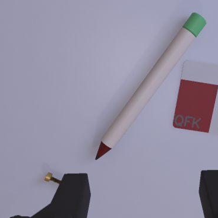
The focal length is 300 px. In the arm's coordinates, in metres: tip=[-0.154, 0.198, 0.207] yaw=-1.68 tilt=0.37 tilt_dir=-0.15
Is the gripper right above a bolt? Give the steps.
Bolt: at (52, 178)
Spot straight below the gripper: (140, 127)
Error right in the image: about -0.075 m
Error up in the image: about -0.038 m
Image right, in the arm's axes = (cos(yaw), sin(yaw)) = (cos(-1.68), sin(-1.68)) = (-0.109, -0.994)
Image up, in the arm's axes = (-sin(yaw), cos(yaw)) = (0.994, -0.109)
Move = error right * image right + error up * image up = -0.075 * (-0.109, -0.994) + (-0.038) * (0.994, -0.109) = (-0.030, 0.079) m
New position = tip + move = (-0.154, 0.198) + (-0.030, 0.079) = (-0.184, 0.277) m
Distance to move = sqrt((-0.030)^2 + 0.079^2) = 0.085 m
Lined up (within 0.02 m)? 0.085 >= 0.02, so no
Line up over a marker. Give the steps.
Marker: at (151, 82)
Spot straight below the gripper: (140, 127)
Error right in the image: about 0.009 m
Error up in the image: about 0.037 m
Image right, in the arm's axes = (cos(yaw), sin(yaw)) = (cos(-1.68), sin(-1.68)) = (-0.109, -0.994)
Image up, in the arm's axes = (-sin(yaw), cos(yaw)) = (0.994, -0.109)
Move = error right * image right + error up * image up = 0.009 * (-0.109, -0.994) + 0.037 * (0.994, -0.109) = (0.036, -0.013) m
New position = tip + move = (-0.154, 0.198) + (0.036, -0.013) = (-0.118, 0.185) m
Distance to move = sqrt(0.036^2 + (-0.013)^2) = 0.038 m
Lined up already (within 0.02 m)? 0.038 >= 0.02, so no
